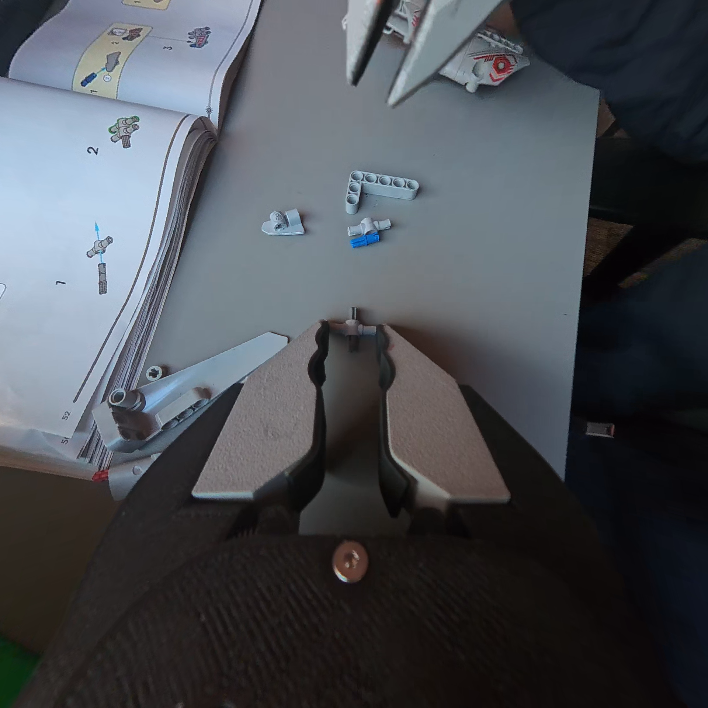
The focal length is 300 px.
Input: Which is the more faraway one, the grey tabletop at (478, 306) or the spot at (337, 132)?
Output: the spot at (337, 132)
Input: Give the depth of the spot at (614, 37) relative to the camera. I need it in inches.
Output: approximately 7.2 inches
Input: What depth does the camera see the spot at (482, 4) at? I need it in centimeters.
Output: approximately 9.7 centimeters
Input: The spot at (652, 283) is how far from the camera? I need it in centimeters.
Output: approximately 19.9 centimeters
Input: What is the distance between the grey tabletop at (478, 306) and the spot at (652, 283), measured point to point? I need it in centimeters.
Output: approximately 13.9 centimeters
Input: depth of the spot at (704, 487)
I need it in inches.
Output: approximately 5.4 inches
